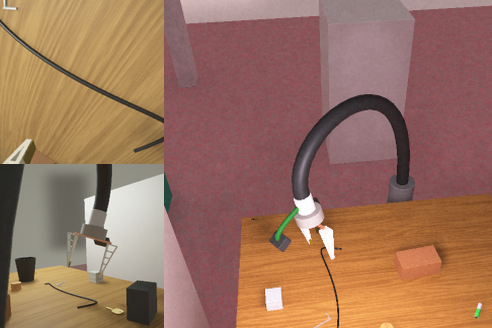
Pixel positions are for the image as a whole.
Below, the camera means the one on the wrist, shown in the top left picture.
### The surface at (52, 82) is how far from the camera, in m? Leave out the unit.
0.22

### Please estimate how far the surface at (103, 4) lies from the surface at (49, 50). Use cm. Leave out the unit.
8

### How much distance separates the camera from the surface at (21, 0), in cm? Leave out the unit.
18

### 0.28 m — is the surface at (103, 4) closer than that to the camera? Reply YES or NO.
YES

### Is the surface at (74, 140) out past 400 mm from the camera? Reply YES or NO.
NO

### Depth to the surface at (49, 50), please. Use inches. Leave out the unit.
8

